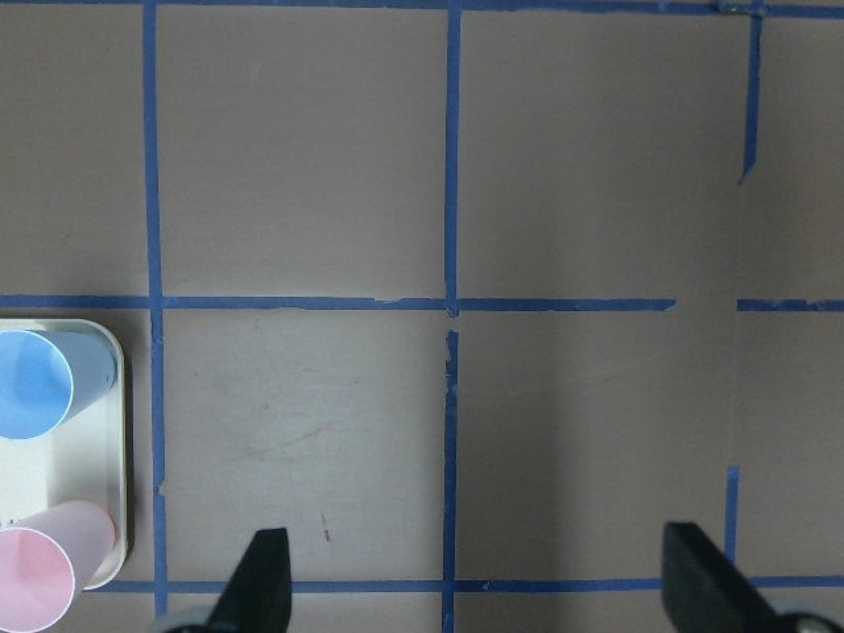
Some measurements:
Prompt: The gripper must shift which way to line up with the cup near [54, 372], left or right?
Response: left

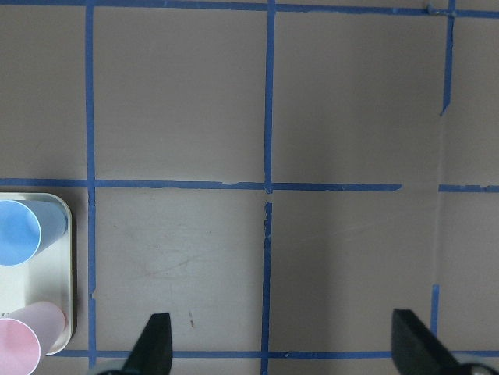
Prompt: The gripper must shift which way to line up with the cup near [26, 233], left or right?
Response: left

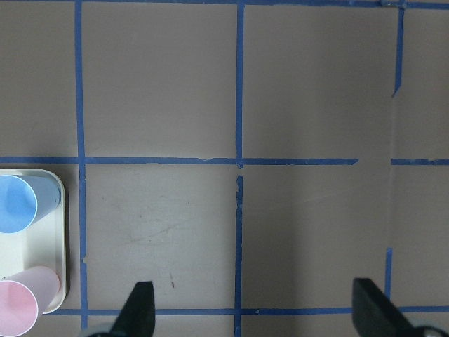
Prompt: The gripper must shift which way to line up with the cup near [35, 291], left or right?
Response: left

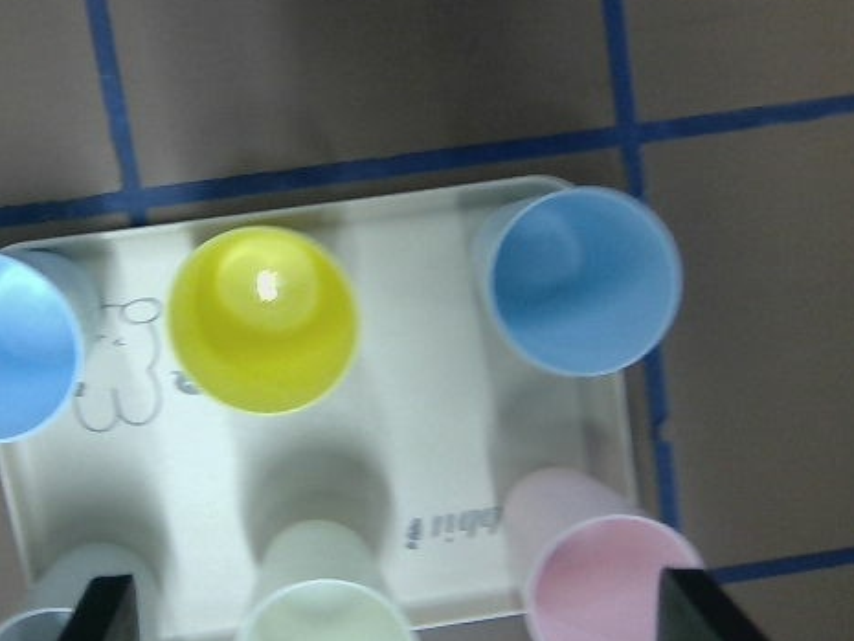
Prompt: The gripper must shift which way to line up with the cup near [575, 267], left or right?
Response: right

